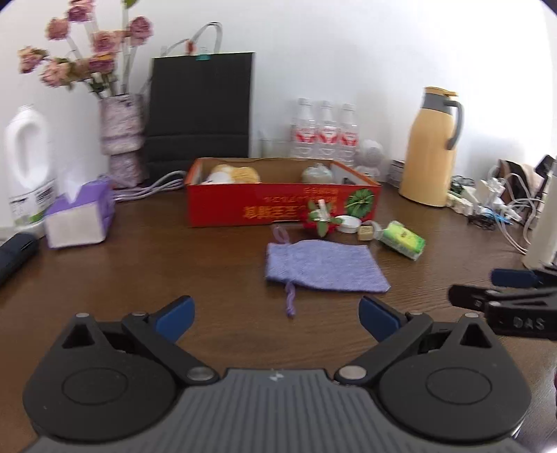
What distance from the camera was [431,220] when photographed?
1.661 ft

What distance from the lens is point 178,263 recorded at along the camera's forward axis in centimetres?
30.5

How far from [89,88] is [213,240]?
2.110 ft

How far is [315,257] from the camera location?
0.320m

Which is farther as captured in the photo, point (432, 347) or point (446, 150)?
point (446, 150)

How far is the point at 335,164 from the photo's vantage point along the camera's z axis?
0.608 m

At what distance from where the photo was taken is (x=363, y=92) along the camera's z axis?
2.141 feet

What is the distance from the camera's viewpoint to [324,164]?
622 millimetres

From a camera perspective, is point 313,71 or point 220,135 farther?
point 313,71

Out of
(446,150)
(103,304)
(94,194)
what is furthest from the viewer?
(446,150)

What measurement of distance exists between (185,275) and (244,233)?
12.5 centimetres

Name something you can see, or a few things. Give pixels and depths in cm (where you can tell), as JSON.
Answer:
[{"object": "red cardboard box", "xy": [279, 206], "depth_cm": 40.7}, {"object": "plush toy", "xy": [233, 173], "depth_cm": 52.4}, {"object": "purple tissue box", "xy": [80, 216], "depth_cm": 29.6}, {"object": "purple knitted pouch", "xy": [324, 267], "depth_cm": 30.7}, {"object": "green tissue pack", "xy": [402, 240], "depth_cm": 34.5}, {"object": "white jug", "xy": [28, 164]}]

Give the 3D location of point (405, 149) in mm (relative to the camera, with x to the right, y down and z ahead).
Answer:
(414, -275, 747)

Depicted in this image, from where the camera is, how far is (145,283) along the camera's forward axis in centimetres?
26.3

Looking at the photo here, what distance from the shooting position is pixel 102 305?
0.220 m

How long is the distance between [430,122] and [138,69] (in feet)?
2.557

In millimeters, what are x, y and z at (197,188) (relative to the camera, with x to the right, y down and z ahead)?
(-118, -66, 365)

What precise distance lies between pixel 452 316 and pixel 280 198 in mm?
294
